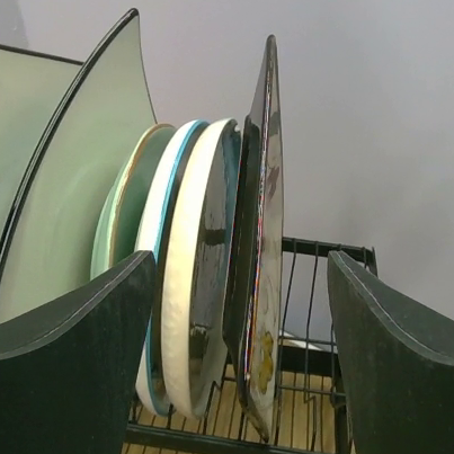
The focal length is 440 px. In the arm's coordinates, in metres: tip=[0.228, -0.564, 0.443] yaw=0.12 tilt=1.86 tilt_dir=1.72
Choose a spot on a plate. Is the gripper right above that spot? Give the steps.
Plate: pixel (194, 352)
Where the gripper would land: (232, 351)
Gap right in the picture: about -0.020 m
Gap up in the picture: about 0.038 m
Picture right, in the arm's axes = (cos(yaw), sin(yaw)) = (cos(0.12), sin(0.12)) = (0.993, 0.120)
Picture up, in the arm's axes = (-sin(yaw), cos(yaw)) = (-0.120, 0.993)
Move = gap right * picture right + gap up * picture up = -0.020 * (0.993, 0.120) + 0.038 * (-0.120, 0.993) = (-0.024, 0.035) m
New position = tip + move = (0.228, -0.564) + (-0.024, 0.035) = (0.204, -0.529) m
Distance to move = sqrt((-0.024)^2 + 0.035^2) = 0.042 m
Lined up (within 0.02 m)? 0.042 >= 0.02, so no
